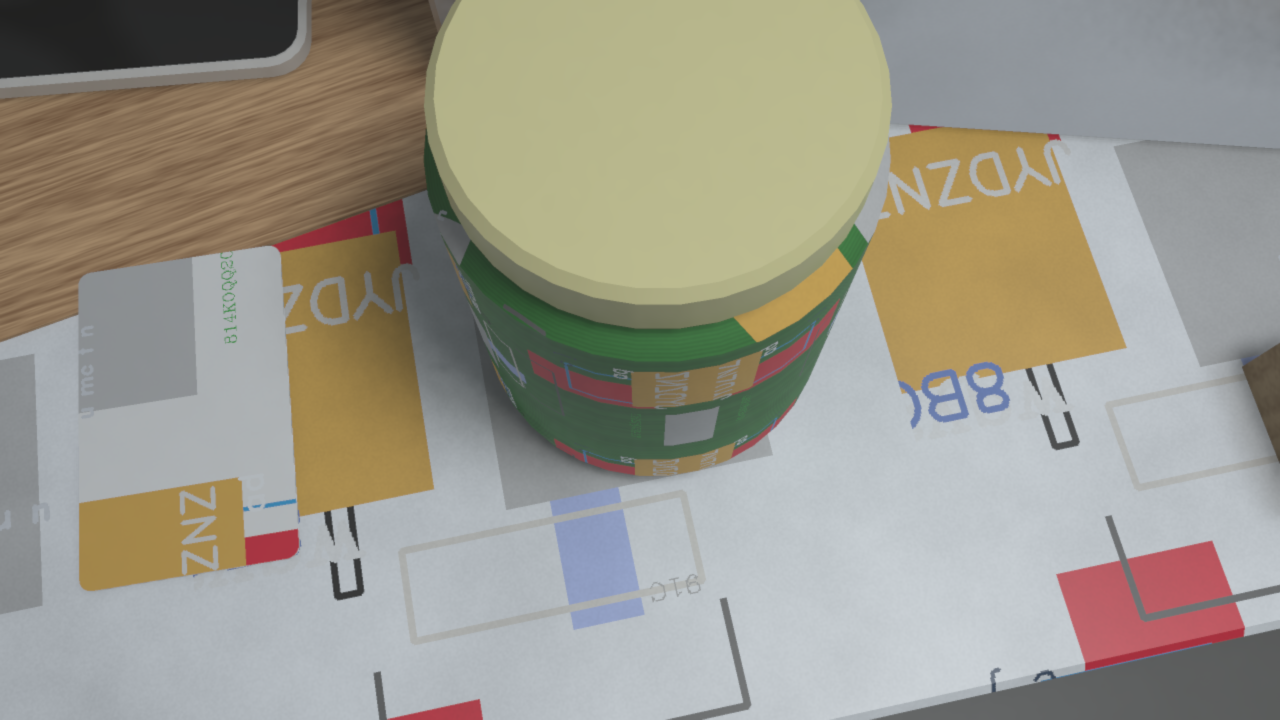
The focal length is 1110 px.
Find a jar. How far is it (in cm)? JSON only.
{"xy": [656, 208], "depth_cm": 18.3}
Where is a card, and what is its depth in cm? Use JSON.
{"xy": [184, 420], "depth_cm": 28.7}
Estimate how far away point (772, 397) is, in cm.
24.3
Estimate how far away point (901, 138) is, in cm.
31.6
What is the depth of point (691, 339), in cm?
19.3
